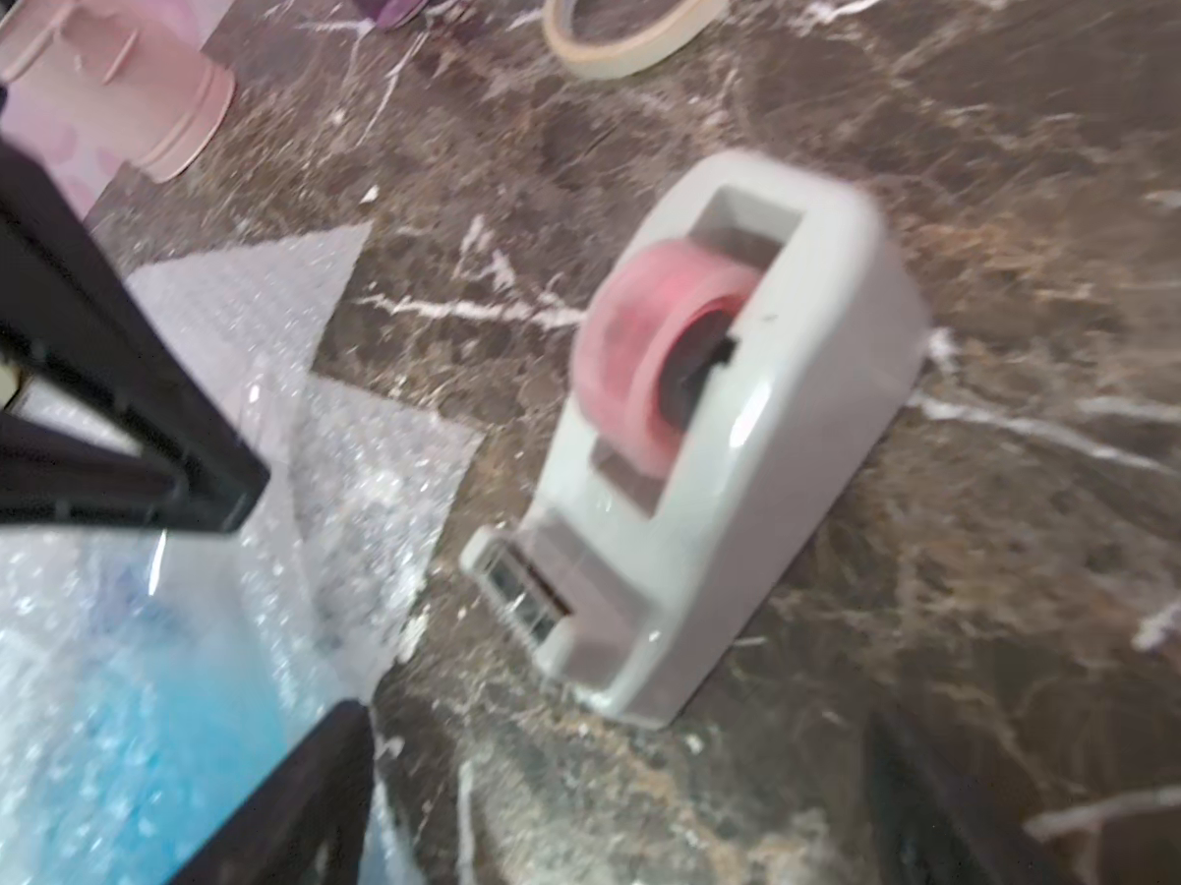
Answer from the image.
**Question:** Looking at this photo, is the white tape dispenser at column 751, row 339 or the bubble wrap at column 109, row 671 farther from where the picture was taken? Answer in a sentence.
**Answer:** Given the white tape dispenser at column 751, row 339 and the bubble wrap at column 109, row 671, the farther one from the lens is the bubble wrap.

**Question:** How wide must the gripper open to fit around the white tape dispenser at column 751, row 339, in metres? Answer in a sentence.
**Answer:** The white tape dispenser at column 751, row 339 measures 0.067m across.

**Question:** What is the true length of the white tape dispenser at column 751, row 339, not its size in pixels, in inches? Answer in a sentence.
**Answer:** The span of the white tape dispenser at column 751, row 339 along its longest direction is 4.3in.

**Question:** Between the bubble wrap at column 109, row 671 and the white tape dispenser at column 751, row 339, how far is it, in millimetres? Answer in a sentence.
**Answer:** The white tape dispenser at column 751, row 339 and the bubble wrap at column 109, row 671 sit about 192mm from each other.

